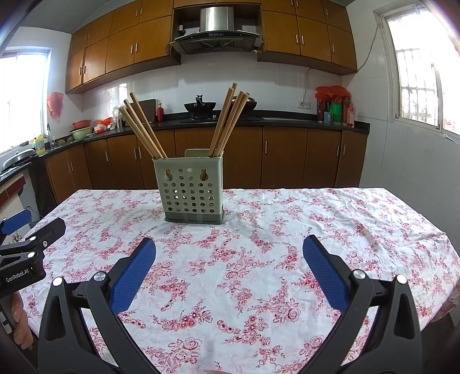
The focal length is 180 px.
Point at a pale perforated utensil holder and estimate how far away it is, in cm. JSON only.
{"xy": [189, 181], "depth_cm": 32.9}
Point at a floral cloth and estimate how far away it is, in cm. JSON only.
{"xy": [230, 296], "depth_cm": 20.7}
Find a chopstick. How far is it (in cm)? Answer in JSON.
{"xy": [240, 101], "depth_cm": 23.9}
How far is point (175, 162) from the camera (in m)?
0.31
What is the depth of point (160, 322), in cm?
16.1
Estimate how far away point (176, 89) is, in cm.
177.8
